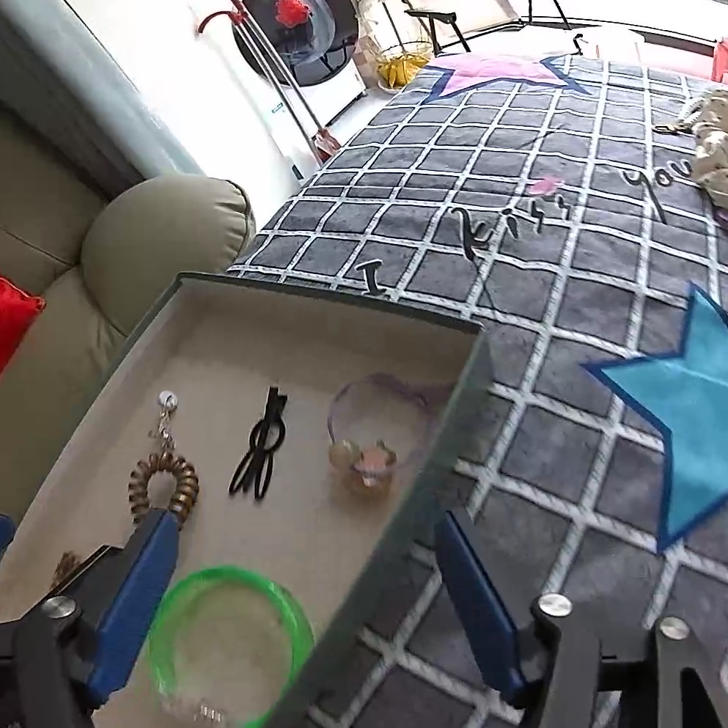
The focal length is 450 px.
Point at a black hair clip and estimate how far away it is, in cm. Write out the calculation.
Position in the image: (260, 447)
Edge pixels: (246, 492), (285, 394)
Apparent span = sqrt((285 - 246)^2 + (492 - 394)^2) = 105 px
True span ≈ 5.3 cm
Distance = focal length * true span / apparent span = 450 * 5.3 / 105 = 22.7 cm
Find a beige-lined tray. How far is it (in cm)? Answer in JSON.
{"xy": [310, 311], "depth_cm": 22.9}
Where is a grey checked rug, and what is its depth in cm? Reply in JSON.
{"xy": [611, 253], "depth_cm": 19.0}
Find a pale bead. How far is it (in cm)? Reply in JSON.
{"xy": [344, 454], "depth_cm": 18.7}
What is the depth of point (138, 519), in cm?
22.0
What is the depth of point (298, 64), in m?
1.36
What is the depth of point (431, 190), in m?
0.28
